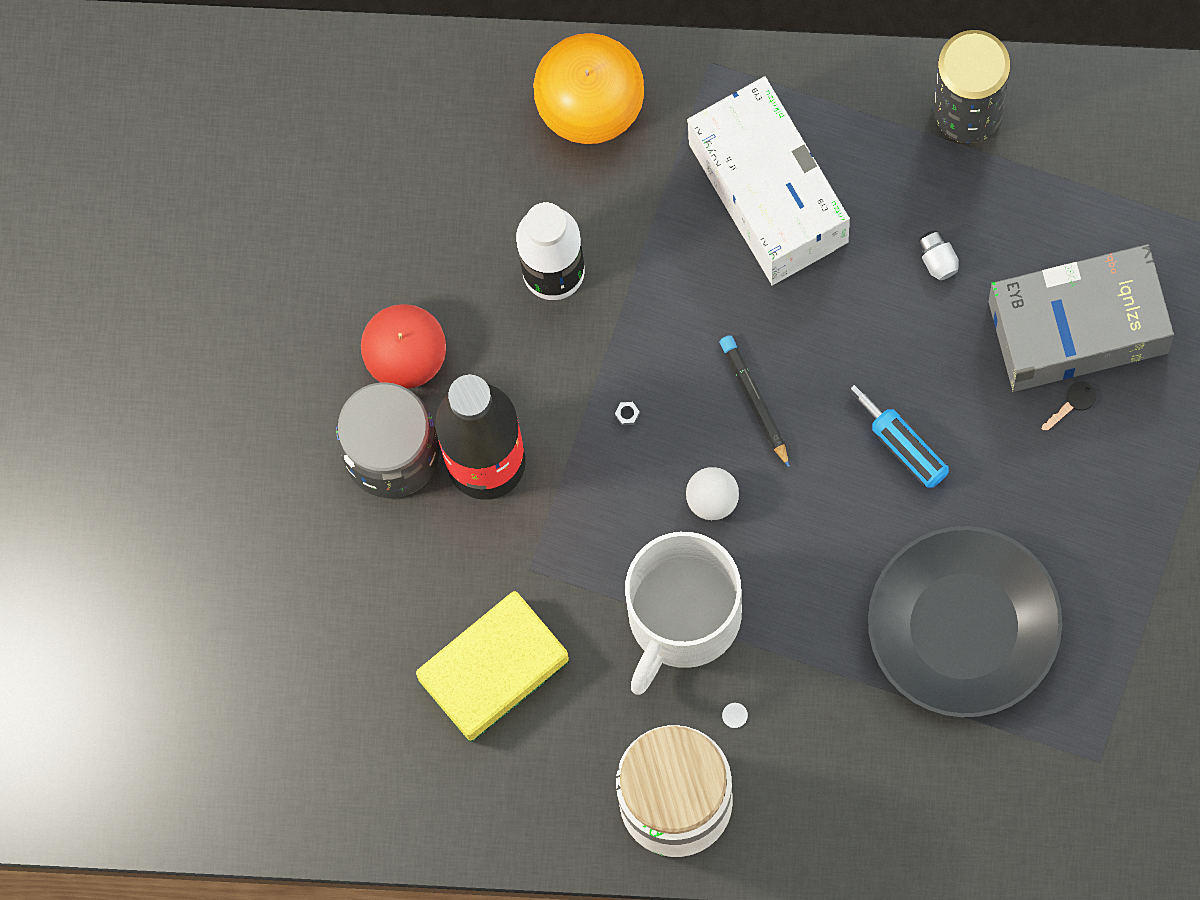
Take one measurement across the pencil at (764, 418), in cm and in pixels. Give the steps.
Real span: about 11.0 cm
Endpoints: (724, 337), (788, 466)
Span in pixels = sqrt((788 - 724)^2 + (466 - 337)^2) = 144 px
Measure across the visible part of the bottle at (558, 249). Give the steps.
Real span: about 4.7 cm
Endpoints: (519, 256), (581, 246)
Span in pixels = sqrt((581 - 519)^2 + (256 - 246)^2) = 63 px
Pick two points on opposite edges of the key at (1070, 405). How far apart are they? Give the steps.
Real span: about 4.8 cm
Endpoints: (1046, 430), (1090, 386)
Span in pixels = sqrt((1090 - 1046)^2 + (430 - 386)^2) = 62 px
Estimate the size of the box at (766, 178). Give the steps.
Real span: about 14.1 cm
Endpoints: (721, 100), (815, 260)
Span in pixels = sqrt((815 - 721)^2 + (260 - 100)^2) = 186 px
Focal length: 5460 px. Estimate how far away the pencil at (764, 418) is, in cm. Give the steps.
Distance from the camera = focal length * real span / span in pixels = 5460 * 11.0 / 144 = 417.1 cm
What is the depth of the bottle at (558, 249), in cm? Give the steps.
Distance from the camera = focal length * real span / span in pixels = 5460 * 4.7 / 63 = 407.3 cm
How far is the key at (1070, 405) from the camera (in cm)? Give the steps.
Distance from the camera = focal length * real span / span in pixels = 5460 * 4.8 / 62 = 422.7 cm
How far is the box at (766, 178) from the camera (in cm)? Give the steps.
Distance from the camera = focal length * real span / span in pixels = 5460 * 14.1 / 186 = 413.9 cm
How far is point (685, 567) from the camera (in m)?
4.10
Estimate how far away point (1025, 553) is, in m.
4.07
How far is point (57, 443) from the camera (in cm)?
413.8
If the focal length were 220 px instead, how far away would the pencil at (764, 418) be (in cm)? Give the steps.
Distance from the camera = focal length * real span / span in pixels = 220 * 11.0 / 144 = 16.8 cm
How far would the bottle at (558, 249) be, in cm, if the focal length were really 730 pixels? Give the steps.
Distance from the camera = focal length * real span / span in pixels = 730 * 4.7 / 63 = 54.5 cm
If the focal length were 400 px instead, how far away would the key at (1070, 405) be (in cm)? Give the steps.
Distance from the camera = focal length * real span / span in pixels = 400 * 4.8 / 62 = 31.0 cm
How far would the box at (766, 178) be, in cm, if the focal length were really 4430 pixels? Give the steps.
Distance from the camera = focal length * real span / span in pixels = 4430 * 14.1 / 186 = 335.8 cm
